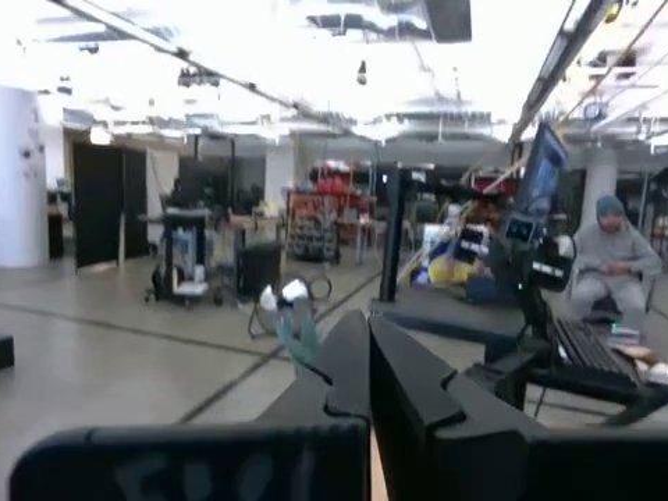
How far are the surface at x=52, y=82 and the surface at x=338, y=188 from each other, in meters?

3.4 m

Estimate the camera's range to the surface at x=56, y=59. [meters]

4.5 m

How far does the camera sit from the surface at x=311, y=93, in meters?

4.7 m

